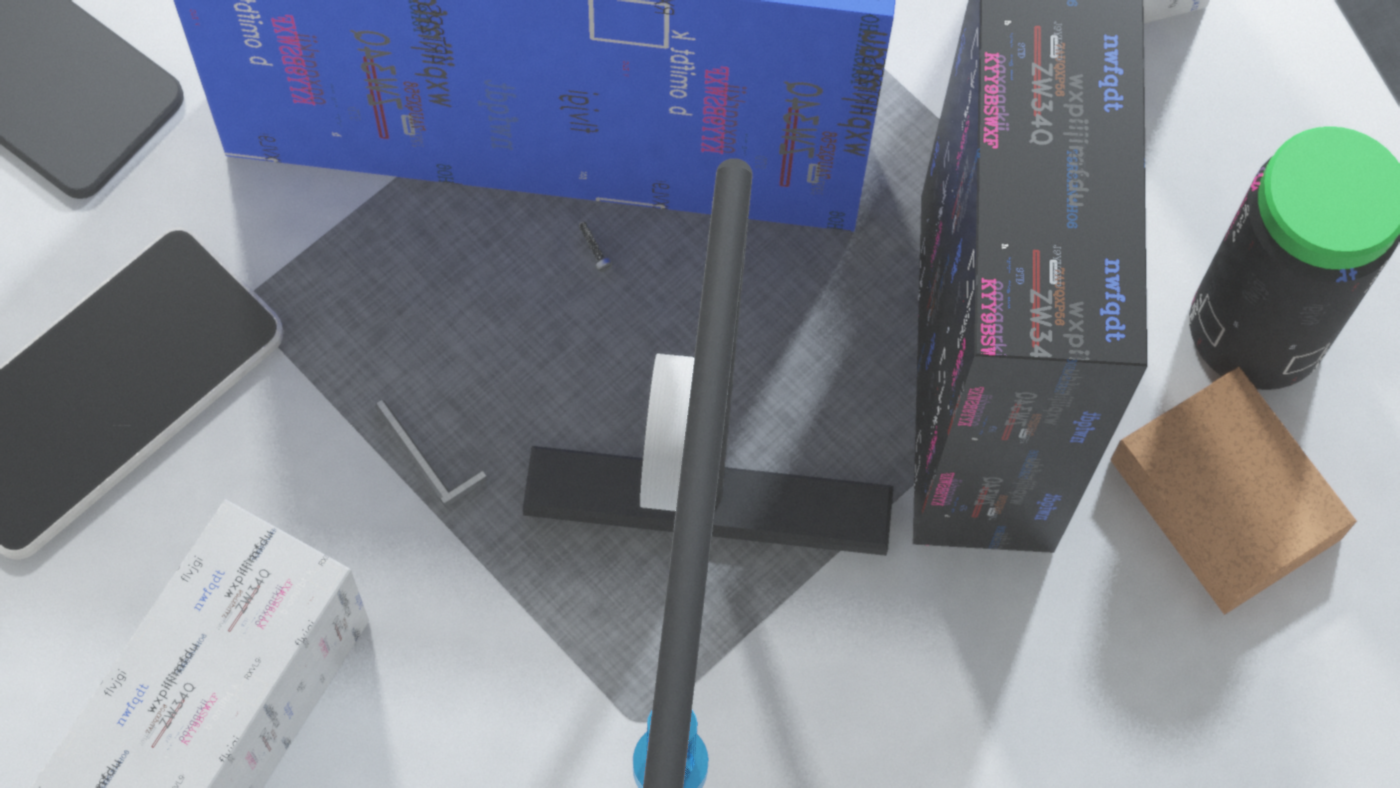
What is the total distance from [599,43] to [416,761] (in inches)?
12.24

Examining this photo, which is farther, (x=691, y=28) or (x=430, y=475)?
(x=430, y=475)

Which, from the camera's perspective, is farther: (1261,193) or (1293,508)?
(1293,508)

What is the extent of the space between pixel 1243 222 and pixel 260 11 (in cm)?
41.4

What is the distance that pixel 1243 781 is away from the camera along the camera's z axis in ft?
3.470

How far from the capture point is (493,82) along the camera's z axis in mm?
1056

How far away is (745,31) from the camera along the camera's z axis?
3.249ft

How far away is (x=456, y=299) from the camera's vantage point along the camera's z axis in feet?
3.710

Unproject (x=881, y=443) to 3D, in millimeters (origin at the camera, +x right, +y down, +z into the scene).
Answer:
(81, 22, 1110)

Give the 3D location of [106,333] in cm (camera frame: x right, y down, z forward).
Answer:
(-26.5, -2.7, 111.2)

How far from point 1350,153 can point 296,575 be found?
1.505 ft

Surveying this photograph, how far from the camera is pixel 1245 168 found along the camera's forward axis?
1165 millimetres

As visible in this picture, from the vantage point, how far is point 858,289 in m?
1.137

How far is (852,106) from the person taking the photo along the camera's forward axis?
103.7cm

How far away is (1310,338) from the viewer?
41.87 inches

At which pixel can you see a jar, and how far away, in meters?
(1298, 256), 1.002 meters

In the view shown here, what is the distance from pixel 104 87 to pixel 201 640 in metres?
0.302

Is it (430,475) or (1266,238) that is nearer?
(1266,238)
